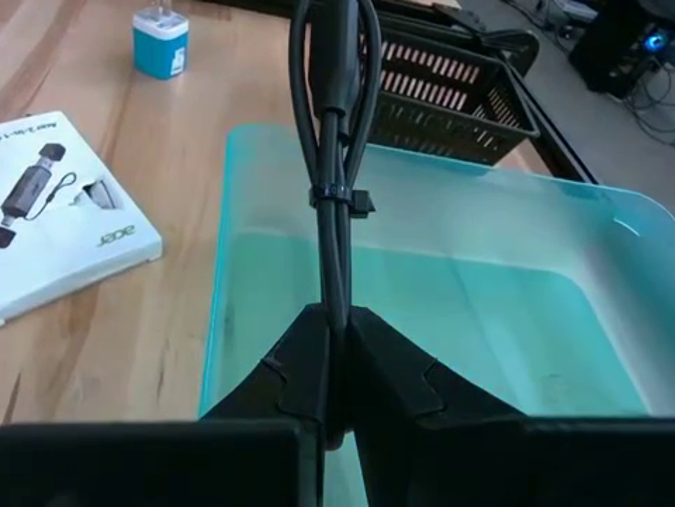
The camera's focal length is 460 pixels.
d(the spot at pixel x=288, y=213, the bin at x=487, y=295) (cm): 13
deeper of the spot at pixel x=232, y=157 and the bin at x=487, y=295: bin at x=487, y=295
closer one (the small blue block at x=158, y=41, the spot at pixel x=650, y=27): small blue block at x=158, y=41
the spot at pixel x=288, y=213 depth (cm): 27
